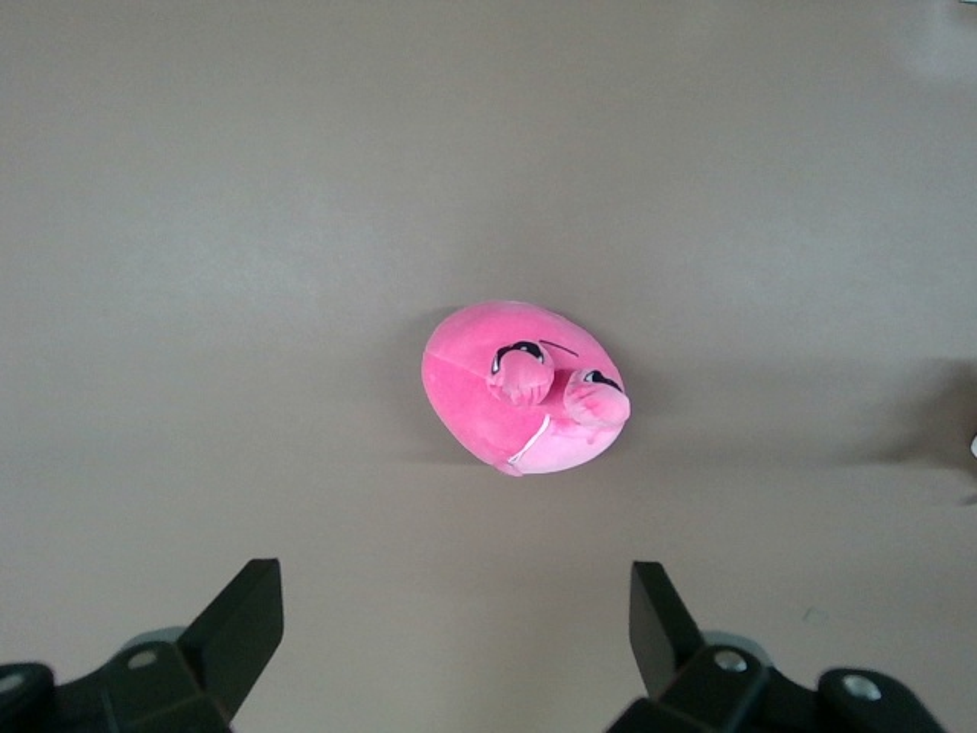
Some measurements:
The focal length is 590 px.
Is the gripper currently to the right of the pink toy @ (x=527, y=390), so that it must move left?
no
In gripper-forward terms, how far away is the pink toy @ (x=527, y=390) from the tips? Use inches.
Approx. 10.4 inches.
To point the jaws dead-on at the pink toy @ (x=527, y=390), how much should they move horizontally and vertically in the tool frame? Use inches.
1.3 inches to the right; 1.1 inches up.
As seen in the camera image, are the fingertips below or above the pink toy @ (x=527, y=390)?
Below.
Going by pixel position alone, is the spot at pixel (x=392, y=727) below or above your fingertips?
Below.
